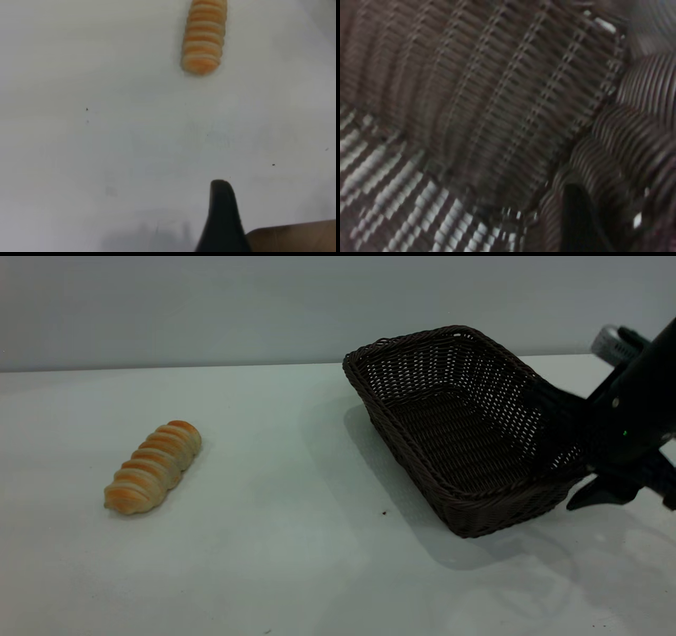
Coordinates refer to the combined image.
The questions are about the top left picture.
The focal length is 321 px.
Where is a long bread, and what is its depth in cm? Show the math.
Pixel: (204, 36)
Edge pixels: (184, 34), (223, 39)
Apparent size = √((223 − 184)² + (39 − 34)²) = 39 px
True size ≈ 6.3 cm
Depth = focal length × true size ÷ apparent size = 321 × 6.3 ÷ 39 = 51.9 cm
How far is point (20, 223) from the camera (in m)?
0.46
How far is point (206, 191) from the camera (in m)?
0.48
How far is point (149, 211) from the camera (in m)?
0.47
